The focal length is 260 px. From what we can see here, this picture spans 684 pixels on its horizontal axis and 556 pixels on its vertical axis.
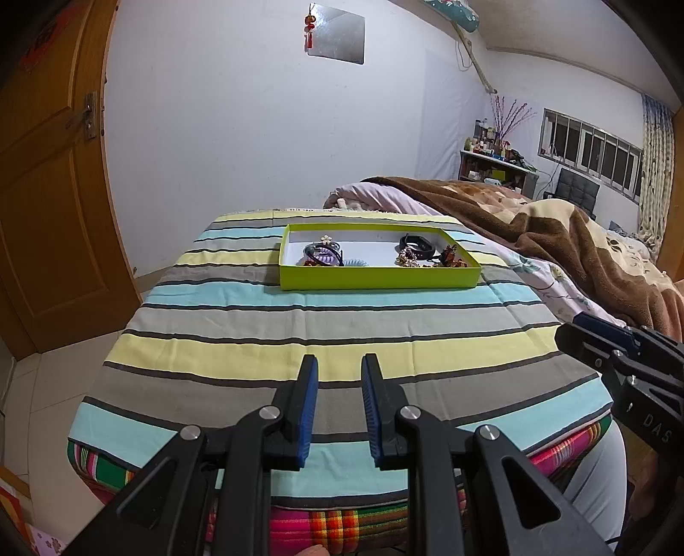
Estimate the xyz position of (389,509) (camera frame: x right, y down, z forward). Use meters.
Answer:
(0.033, 0.139, 0.125)

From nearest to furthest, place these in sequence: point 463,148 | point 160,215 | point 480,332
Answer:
1. point 480,332
2. point 160,215
3. point 463,148

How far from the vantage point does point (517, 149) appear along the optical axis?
1.897 metres

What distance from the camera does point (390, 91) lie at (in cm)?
137.1

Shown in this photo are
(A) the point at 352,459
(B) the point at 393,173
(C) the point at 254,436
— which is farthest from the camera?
(B) the point at 393,173

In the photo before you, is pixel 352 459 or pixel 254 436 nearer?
pixel 254 436

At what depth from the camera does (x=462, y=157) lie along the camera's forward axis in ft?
6.984

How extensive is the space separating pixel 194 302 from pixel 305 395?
0.867 feet

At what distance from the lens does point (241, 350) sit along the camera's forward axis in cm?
23.9

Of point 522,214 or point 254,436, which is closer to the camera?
point 254,436

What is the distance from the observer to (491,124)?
6.510 ft

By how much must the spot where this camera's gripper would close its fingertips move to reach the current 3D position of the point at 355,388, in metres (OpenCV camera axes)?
(0.015, 0.045, 0.081)

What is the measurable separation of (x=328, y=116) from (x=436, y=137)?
108.1 cm

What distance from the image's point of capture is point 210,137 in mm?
1006

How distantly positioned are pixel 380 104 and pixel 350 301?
66.47 inches

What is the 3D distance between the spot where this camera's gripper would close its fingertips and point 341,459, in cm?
8.4

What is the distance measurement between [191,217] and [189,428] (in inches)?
54.33

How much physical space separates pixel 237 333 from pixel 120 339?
6.04 inches

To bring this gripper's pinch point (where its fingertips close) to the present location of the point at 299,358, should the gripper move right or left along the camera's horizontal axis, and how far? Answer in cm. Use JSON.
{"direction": "left", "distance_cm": 3.5}

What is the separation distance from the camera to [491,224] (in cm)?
72.3

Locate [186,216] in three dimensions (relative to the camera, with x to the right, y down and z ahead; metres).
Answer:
(-0.776, -0.398, 1.147)

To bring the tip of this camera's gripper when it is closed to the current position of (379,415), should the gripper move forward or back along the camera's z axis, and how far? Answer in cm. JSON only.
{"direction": "back", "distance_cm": 5.2}

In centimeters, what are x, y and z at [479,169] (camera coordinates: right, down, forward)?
(143.7, -126.6, 218.8)

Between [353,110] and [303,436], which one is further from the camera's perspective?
[353,110]

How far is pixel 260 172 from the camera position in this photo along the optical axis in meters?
1.257

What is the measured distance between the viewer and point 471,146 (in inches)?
80.40

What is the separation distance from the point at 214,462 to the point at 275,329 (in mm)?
206
